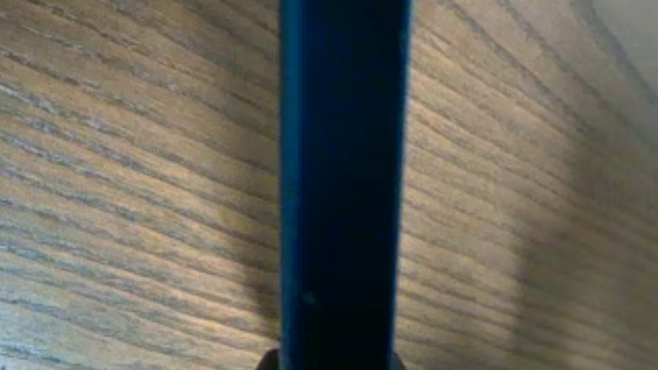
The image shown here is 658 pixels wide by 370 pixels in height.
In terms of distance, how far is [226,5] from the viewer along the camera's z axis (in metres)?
0.155

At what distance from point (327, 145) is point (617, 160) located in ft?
0.720

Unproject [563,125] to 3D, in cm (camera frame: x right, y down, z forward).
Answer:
(8.0, -2.1, 22.7)

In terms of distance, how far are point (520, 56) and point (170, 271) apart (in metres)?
0.123

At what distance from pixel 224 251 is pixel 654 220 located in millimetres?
187

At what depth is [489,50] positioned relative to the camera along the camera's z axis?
20.1 cm

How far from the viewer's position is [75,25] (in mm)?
140

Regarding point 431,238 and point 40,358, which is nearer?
point 40,358

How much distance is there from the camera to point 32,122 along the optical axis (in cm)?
14.1

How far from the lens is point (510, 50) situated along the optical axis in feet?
0.673

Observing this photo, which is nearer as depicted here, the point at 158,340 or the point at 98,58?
the point at 98,58

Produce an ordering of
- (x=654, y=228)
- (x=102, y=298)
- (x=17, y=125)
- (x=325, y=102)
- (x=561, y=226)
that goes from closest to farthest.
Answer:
(x=325, y=102)
(x=17, y=125)
(x=102, y=298)
(x=561, y=226)
(x=654, y=228)

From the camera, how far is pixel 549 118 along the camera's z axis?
0.223m

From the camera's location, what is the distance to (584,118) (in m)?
0.232

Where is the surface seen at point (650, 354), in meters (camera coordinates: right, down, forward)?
(0.142, 0.075, 0.298)

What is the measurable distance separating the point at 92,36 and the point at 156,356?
0.080 m

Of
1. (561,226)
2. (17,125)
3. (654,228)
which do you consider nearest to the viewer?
(17,125)

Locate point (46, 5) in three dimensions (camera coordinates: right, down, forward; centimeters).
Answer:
(-5.8, -3.7, 13.6)

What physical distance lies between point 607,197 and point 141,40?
182 mm

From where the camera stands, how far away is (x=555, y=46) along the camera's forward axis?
0.706 feet

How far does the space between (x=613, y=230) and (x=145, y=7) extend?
0.644ft

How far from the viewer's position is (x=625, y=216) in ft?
0.855

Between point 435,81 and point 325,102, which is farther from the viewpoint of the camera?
point 435,81
